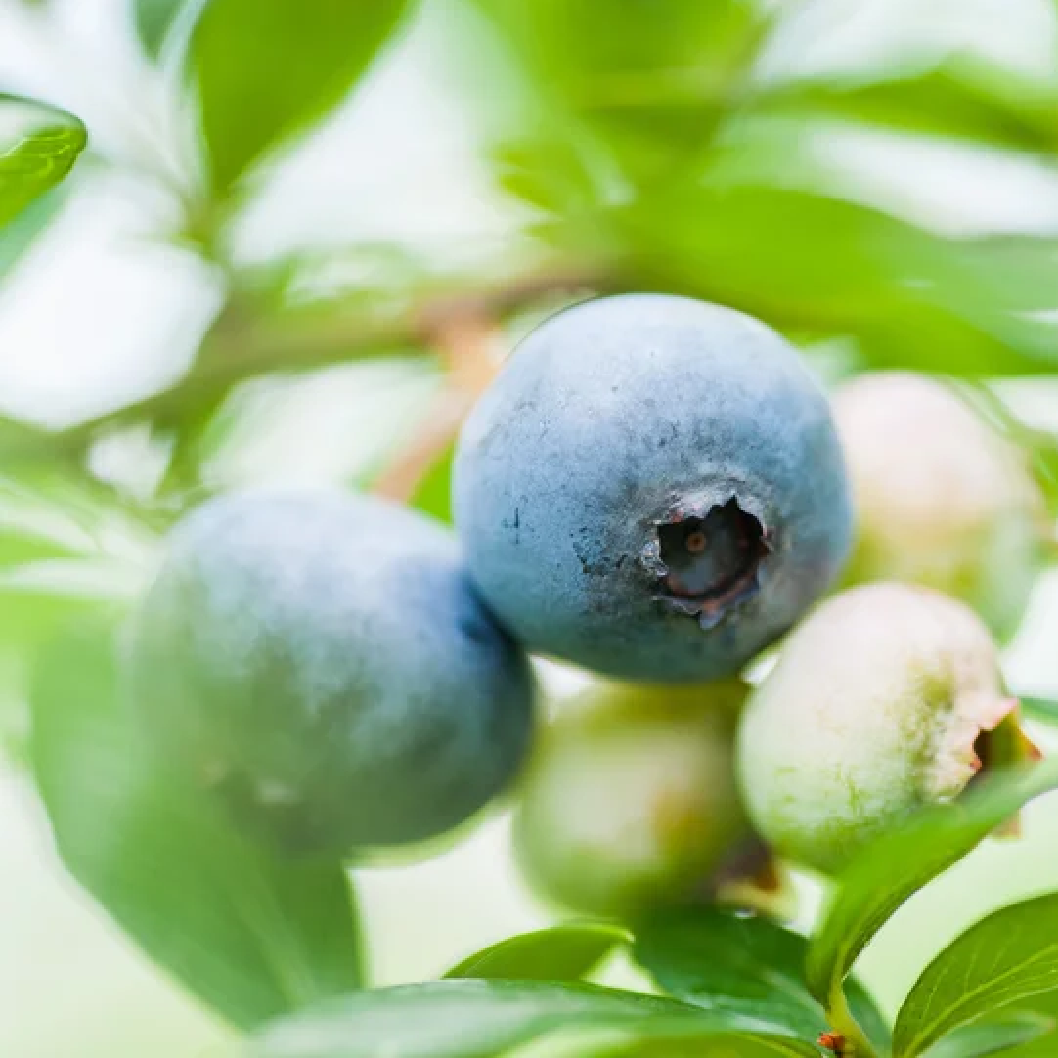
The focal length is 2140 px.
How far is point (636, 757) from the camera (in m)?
0.088
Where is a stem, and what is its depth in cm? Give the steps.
Position in the image: (311, 349)
Endpoints: (18, 448), (599, 278)
Size in pixels = √((599 − 18)² + (448 − 278)²) = 605 px
Actual size ≈ 3.0 cm
Depth = focal length × actual size / size in pixels = 2140 × 3.0 / 605 = 10.6 cm
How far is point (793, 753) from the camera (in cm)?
7.9
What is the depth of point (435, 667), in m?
0.085
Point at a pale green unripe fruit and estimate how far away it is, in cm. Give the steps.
Position in the image: (871, 720)
Endpoints: (757, 828), (976, 618)
Size in pixels = √((976 − 757)² + (828 − 618)²) = 303 px
Actual size ≈ 1.1 cm
Depth = focal length × actual size / size in pixels = 2140 × 1.1 / 303 = 7.8 cm
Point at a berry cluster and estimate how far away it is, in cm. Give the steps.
Position in the image: (628, 585)
Endpoints: (135, 695), (1043, 554)
Size in pixels = √((1043 − 135)² + (695 − 554)²) = 919 px
Actual size ≈ 3.6 cm
Depth = focal length × actual size / size in pixels = 2140 × 3.6 / 919 = 8.4 cm
